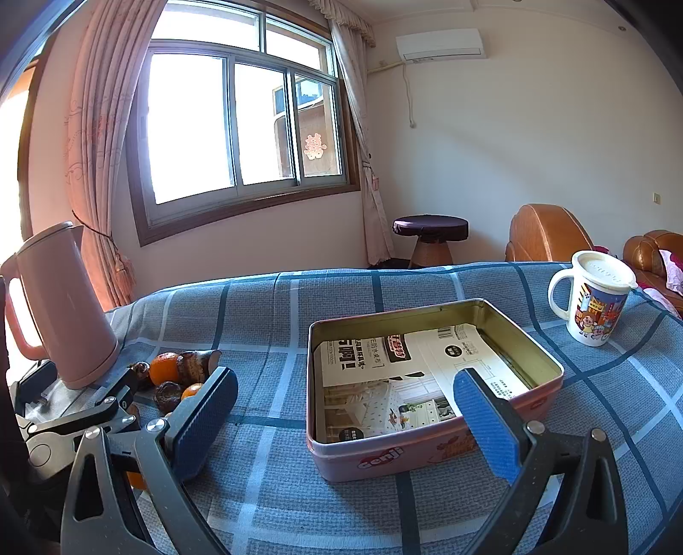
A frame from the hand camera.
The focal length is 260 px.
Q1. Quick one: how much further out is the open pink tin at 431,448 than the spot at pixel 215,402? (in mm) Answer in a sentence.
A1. The open pink tin at 431,448 is more remote from the camera than the spot at pixel 215,402 by 52 mm.

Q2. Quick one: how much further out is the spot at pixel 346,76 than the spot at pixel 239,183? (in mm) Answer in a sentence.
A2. The spot at pixel 346,76 is more remote from the camera than the spot at pixel 239,183 by 356 mm.

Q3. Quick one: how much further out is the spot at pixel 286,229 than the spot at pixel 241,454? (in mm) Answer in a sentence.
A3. The spot at pixel 286,229 is more remote from the camera than the spot at pixel 241,454 by 1423 mm.

